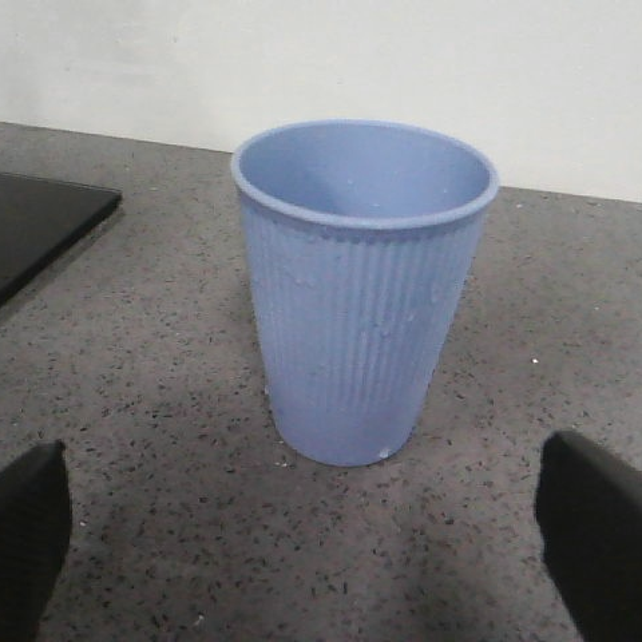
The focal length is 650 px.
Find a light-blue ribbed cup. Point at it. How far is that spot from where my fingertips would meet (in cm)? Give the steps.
Where the fingertips would meet: at (313, 484), depth ≈ 11.7 cm
Light-blue ribbed cup: at (380, 187), depth ≈ 23.4 cm
Ahead = object depth - fingertip depth = 23.4 - 11.7 = 11.7 cm
Right of the fingertips ≈ 2.4 cm
Down from the fingertips ≈ -7.4 cm
Distance = √(ahead² + right² + down²) = √(11.7² + 2.4² + (-7.4)²) = 14.1 cm
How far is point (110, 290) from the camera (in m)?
0.33
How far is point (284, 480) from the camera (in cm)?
23.4
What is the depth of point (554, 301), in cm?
34.0
